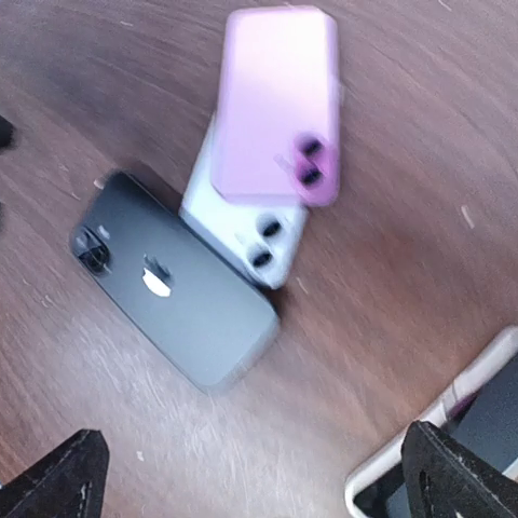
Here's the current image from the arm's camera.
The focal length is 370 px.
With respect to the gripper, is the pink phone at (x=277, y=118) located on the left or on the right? Right.
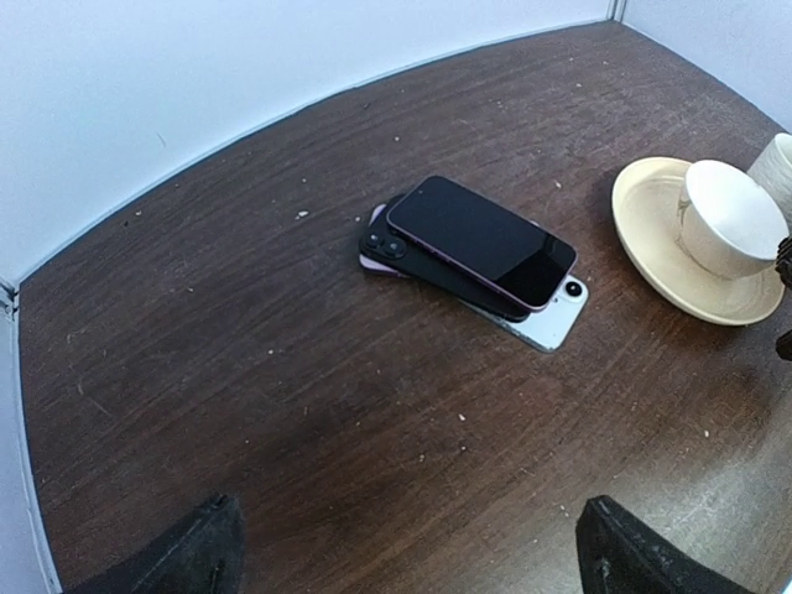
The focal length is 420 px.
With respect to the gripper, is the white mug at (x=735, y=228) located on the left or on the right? Right.
